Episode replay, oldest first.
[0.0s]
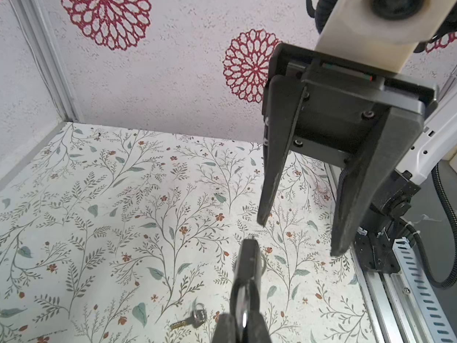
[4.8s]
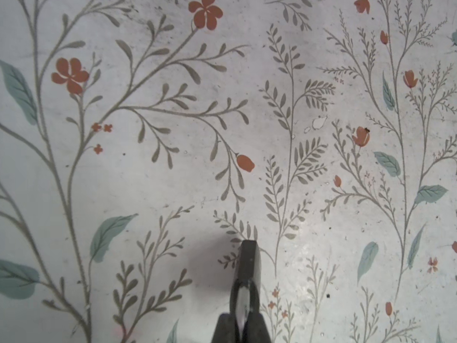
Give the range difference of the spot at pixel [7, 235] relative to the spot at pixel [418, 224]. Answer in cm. -4.8 cm
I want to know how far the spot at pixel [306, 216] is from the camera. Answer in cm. 14.6 cm
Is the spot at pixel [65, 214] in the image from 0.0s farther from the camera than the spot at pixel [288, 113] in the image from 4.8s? yes
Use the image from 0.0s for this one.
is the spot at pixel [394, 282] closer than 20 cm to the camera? no
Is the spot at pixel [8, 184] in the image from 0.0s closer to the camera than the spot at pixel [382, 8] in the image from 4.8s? no
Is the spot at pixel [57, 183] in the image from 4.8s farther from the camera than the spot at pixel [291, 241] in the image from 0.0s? no
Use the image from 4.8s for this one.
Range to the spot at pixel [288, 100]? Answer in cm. 14.8 cm
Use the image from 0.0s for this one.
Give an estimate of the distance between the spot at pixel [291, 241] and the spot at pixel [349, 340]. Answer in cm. 17.0 cm
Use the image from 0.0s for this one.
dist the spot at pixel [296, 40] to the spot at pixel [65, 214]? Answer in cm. 61.0 cm
